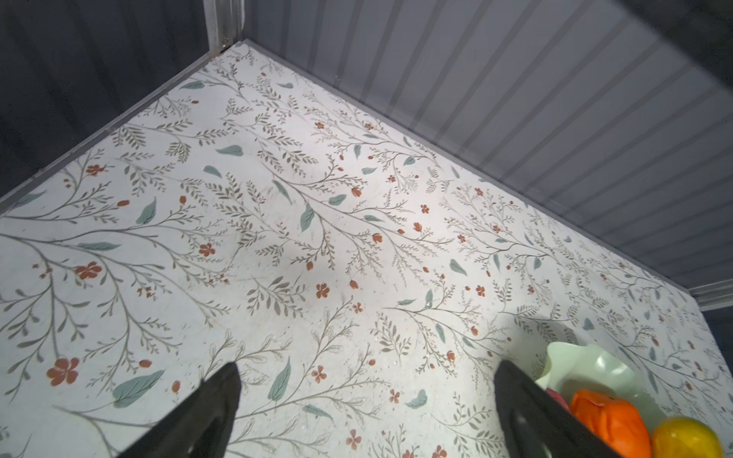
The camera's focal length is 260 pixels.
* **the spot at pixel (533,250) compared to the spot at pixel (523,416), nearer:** The spot at pixel (523,416).
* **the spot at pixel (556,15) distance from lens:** 35.4 centimeters.
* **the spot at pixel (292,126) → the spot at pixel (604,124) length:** 51.9 centimeters.
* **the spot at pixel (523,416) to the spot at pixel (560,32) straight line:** 48.2 centimeters.
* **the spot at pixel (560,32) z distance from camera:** 36.5 centimeters.
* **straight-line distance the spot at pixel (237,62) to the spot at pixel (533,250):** 59.3 centimeters.
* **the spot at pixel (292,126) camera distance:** 39.5 centimeters.
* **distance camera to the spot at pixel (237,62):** 41.6 centimeters.
